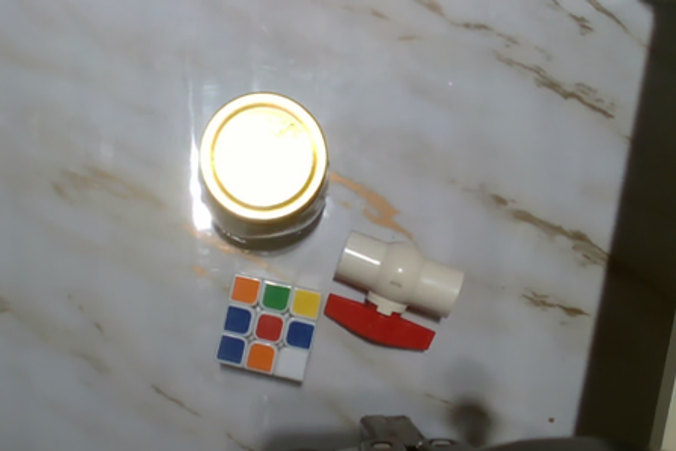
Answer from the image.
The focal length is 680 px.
Q1. If you read the image row by row starting at the top edge, which of the gold-lidded jar or the colour cube seen at column 271, row 309 comes up first?
[1] the colour cube
[2] the gold-lidded jar
A1. [2] the gold-lidded jar

Q2. Trimming the picture strip by strip from its bottom, does the colour cube seen at column 271, row 309 survive longer than the gold-lidded jar?
[1] no
[2] yes
A2. [1] no

